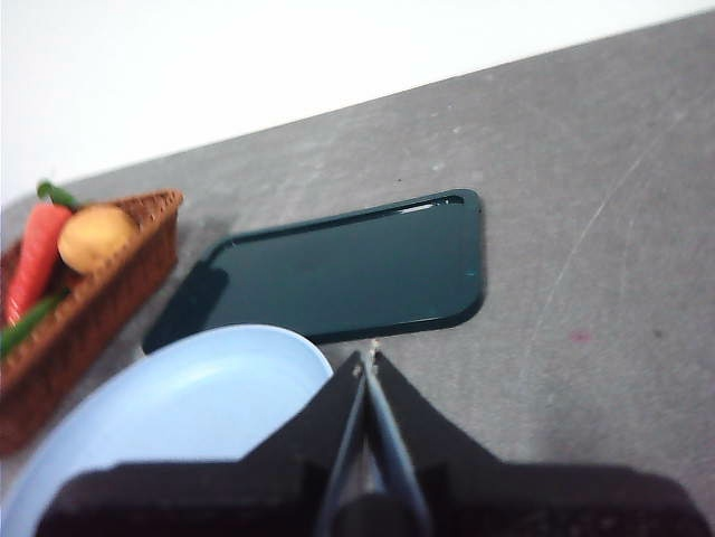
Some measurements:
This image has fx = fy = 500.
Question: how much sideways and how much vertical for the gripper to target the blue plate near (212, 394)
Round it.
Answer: You'd go 10 centimetres left and 13 centimetres down.

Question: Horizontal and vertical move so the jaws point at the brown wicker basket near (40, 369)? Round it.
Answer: Shift it 22 centimetres left and 11 centimetres down.

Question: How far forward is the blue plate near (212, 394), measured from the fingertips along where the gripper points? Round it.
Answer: Roughly 17 centimetres.

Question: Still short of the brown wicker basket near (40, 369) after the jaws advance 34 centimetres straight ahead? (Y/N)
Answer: N

